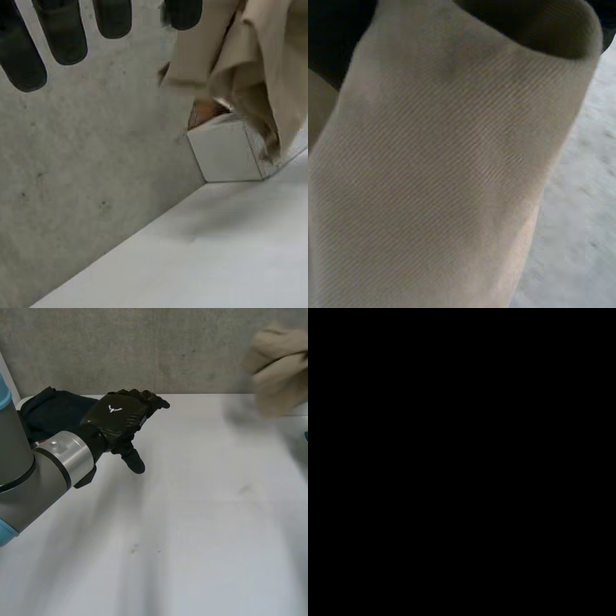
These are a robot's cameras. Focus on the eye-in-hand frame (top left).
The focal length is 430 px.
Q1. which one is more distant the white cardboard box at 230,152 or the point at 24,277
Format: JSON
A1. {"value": "white cardboard box at 230,152"}

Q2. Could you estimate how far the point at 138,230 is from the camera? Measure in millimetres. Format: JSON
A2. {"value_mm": 769}

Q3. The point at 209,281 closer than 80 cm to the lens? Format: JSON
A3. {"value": true}

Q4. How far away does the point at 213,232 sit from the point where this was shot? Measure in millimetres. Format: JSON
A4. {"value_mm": 611}

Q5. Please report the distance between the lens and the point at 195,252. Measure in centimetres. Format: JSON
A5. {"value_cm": 57.6}

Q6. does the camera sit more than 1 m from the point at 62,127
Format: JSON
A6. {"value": false}

